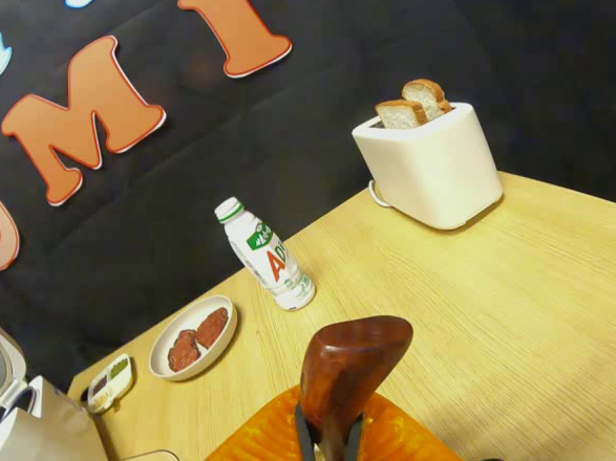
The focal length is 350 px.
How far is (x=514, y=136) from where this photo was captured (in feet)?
2.627

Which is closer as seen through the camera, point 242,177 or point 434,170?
point 434,170

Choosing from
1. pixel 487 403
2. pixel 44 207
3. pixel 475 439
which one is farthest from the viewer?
pixel 44 207

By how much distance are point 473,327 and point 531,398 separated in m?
0.108

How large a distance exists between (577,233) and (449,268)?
6.49 inches

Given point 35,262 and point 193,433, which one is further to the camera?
point 35,262

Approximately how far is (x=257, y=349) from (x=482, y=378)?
1.012ft

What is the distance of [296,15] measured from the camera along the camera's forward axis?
0.618 metres

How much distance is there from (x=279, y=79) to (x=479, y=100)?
21.27 inches

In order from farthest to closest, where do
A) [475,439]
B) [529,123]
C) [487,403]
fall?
[529,123] > [487,403] > [475,439]

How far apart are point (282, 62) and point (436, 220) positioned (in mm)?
522

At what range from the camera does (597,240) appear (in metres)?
0.258

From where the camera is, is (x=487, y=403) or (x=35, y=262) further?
(x=35, y=262)

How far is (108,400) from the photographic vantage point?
49.3 cm

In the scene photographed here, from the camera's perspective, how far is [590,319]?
0.202m

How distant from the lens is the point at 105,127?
62.0cm

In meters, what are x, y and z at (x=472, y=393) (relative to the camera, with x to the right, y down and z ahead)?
(0.133, 0.151, 0.222)

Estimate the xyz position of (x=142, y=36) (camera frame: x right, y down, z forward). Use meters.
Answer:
(-0.374, -0.490, 0.562)

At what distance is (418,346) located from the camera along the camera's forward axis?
0.305 meters

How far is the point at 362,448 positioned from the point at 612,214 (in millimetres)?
389

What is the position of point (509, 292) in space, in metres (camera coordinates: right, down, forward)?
(0.201, 0.071, 0.290)

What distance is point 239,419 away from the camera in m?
0.337

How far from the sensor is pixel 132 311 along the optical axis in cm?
79.2
